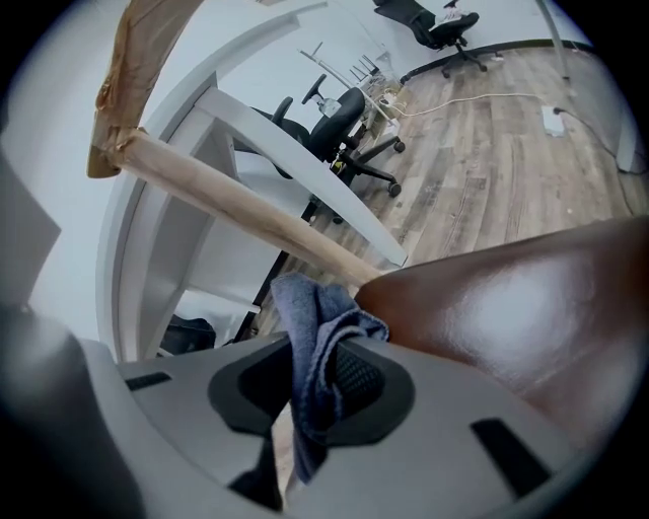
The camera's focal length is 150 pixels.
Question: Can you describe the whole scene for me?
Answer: A fisheye wrist view of a room with white walls and a wood-look floor, with black office chairs and some cables in the background. Up close, a blue-grey cloth sits at the gripper, next to a pale wooden rod and a shiny brown surface. White curved and slanted beams stand on the left.

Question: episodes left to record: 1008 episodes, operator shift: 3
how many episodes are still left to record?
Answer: There are 1008 episodes left to record.

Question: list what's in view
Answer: A blue-grey cloth, a pale wooden rod, a shiny brown surface, white beams, black office chairs, cables, a wood-look floor and the grey and black gripper.

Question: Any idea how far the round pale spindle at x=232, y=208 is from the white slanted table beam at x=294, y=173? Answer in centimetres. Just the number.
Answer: 25.8

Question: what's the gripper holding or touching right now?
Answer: a blue-grey cloth

